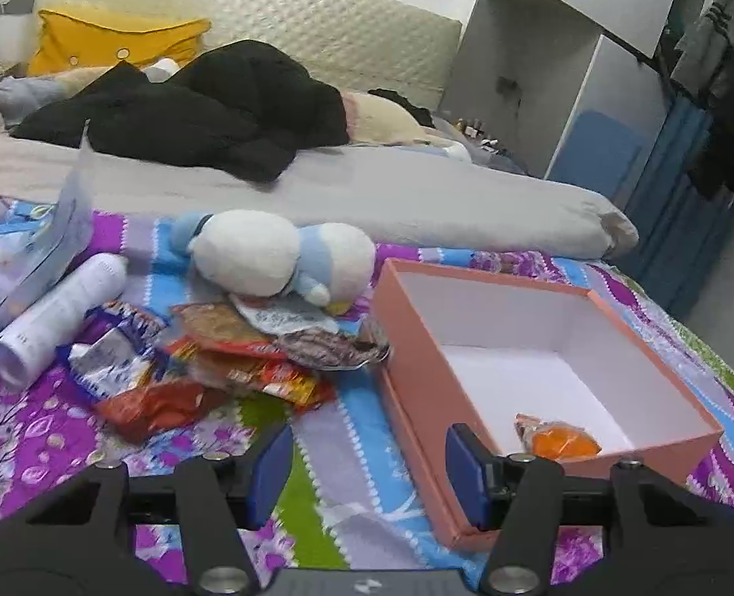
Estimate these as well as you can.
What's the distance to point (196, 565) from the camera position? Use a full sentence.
The z-distance from the camera to point (196, 565) is 61 millimetres.
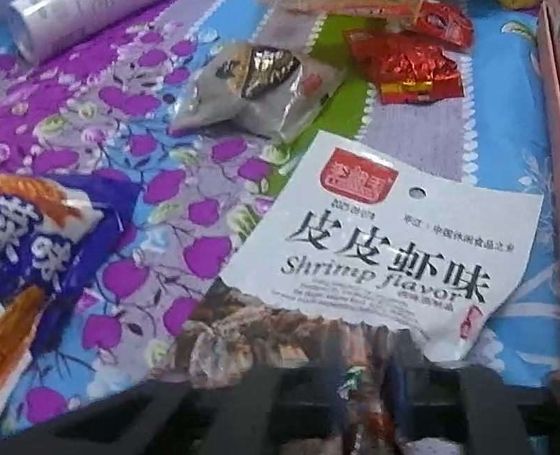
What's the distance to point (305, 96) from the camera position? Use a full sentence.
The z-distance from the camera to point (305, 96) is 290 millimetres.
